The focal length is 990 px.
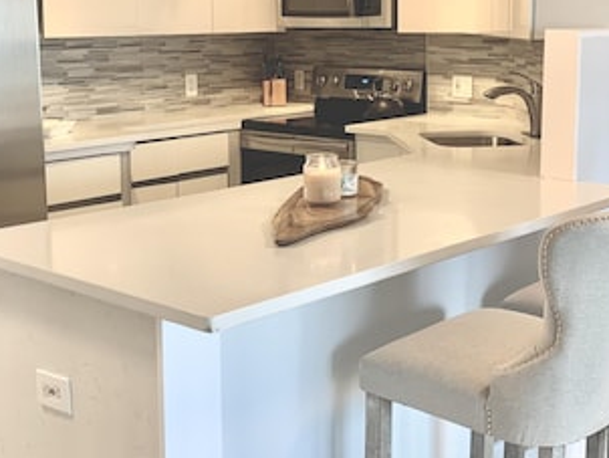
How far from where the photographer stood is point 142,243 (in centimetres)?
217

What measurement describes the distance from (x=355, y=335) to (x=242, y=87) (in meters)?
3.23

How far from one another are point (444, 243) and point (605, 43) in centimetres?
110

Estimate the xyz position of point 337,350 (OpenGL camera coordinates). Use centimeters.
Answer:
(8, -27, -228)

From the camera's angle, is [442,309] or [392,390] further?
[442,309]

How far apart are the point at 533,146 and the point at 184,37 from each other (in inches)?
80.8

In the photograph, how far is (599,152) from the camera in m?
2.94

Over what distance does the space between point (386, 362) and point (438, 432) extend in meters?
0.60

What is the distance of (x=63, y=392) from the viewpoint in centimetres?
207

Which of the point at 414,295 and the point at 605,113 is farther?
the point at 605,113

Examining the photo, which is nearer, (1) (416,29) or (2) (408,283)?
(2) (408,283)

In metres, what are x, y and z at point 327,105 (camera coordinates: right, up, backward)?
(0.11, 0.60, -4.76)

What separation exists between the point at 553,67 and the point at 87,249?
148 centimetres

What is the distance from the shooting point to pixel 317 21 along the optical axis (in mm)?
4770

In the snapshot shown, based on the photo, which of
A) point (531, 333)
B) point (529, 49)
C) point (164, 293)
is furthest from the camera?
point (529, 49)

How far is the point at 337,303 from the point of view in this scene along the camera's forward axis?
89.2 inches

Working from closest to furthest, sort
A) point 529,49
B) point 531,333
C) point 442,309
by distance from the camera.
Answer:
1. point 531,333
2. point 442,309
3. point 529,49

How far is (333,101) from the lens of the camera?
4.76 metres

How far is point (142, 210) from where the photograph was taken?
2.55m

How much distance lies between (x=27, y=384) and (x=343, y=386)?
704 mm

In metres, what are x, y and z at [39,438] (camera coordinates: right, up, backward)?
(-0.57, -0.45, -2.18)

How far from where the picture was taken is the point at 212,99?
5176 millimetres

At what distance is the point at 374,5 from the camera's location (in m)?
4.54
